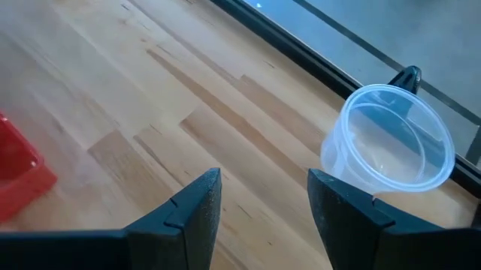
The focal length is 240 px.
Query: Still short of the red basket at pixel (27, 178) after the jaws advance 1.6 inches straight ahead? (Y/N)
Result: Y
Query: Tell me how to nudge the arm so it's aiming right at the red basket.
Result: left 7.2 inches and down 1.7 inches
